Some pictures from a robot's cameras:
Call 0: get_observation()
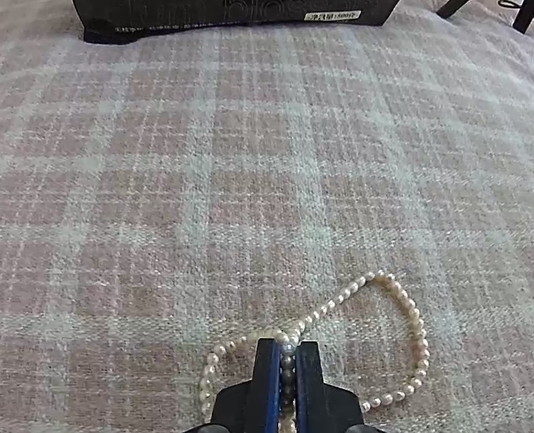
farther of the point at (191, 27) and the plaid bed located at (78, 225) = the point at (191, 27)
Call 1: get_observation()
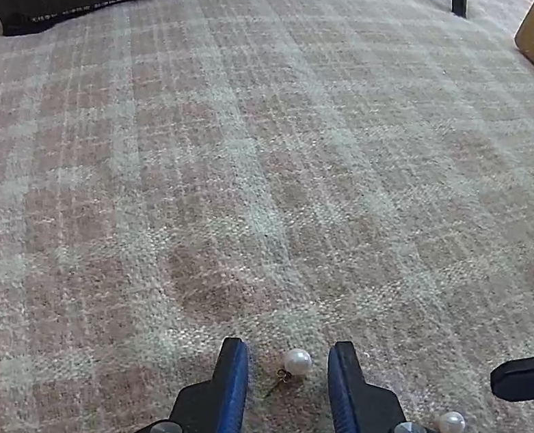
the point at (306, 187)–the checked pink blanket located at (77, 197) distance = 92mm
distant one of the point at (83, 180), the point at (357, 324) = the point at (83, 180)
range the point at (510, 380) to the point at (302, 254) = 84mm
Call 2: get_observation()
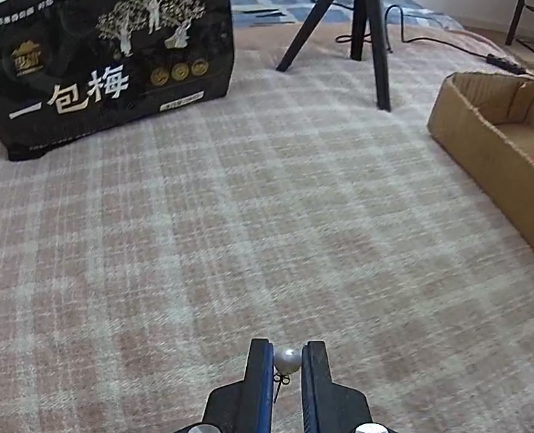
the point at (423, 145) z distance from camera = 379mm
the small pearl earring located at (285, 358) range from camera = 119mm
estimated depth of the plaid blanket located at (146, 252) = 267mm
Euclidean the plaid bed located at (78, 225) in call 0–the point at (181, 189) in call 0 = 47mm
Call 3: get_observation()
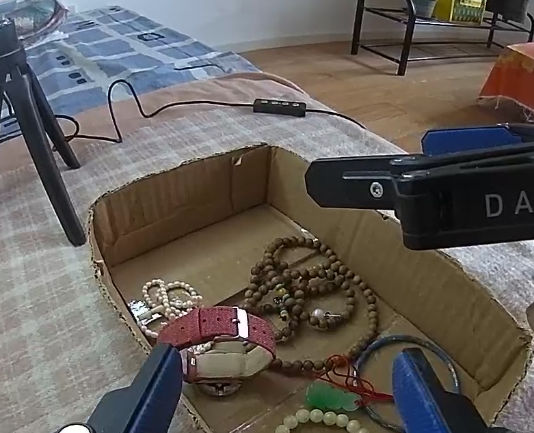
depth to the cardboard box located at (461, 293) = 242mm
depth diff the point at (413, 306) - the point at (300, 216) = -74mm
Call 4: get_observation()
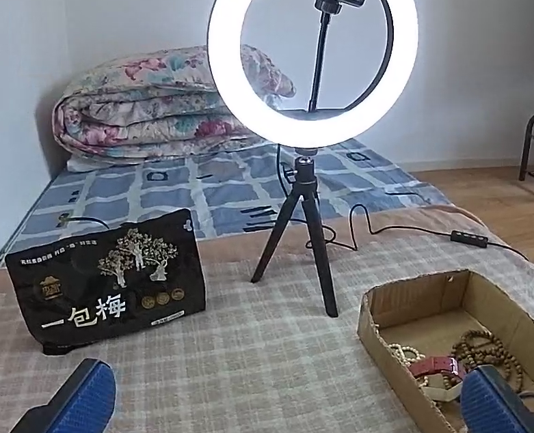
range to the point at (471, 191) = 1832mm
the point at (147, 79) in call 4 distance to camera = 1150mm
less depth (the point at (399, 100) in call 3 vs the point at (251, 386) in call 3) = the point at (251, 386) in call 3
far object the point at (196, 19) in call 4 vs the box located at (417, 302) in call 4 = the point at (196, 19) in call 4
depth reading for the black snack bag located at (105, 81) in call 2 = 343mm
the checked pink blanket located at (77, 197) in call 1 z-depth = 154mm
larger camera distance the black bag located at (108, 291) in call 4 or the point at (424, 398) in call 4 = the black bag located at (108, 291) in call 4
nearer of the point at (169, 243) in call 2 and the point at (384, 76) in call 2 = the point at (169, 243) in call 2
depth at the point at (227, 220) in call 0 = 169mm
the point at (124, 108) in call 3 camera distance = 555mm
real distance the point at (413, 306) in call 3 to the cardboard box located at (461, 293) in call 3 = 41mm
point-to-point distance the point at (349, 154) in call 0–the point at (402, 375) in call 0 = 109mm
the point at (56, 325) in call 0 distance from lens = 133mm
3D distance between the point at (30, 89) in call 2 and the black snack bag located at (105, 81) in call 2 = 69mm
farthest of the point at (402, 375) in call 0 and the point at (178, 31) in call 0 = the point at (178, 31) in call 0
